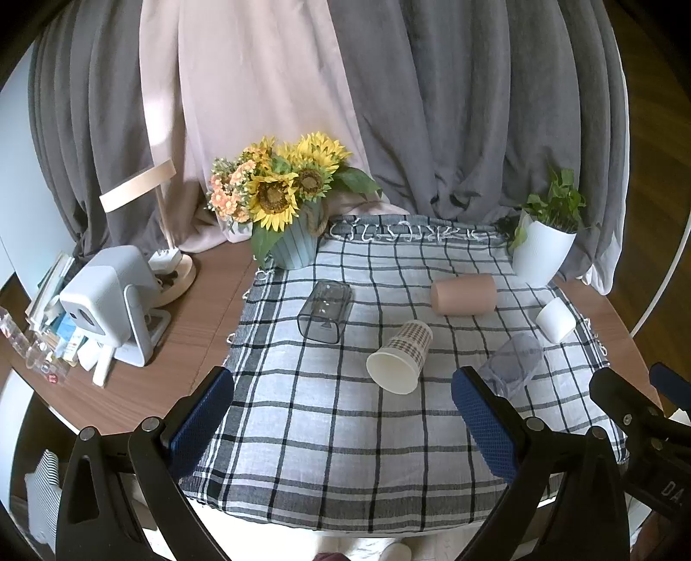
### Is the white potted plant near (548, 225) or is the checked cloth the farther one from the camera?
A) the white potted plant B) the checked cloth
A

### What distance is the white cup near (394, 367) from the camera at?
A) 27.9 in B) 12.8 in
B

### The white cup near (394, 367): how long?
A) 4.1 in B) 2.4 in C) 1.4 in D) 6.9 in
A

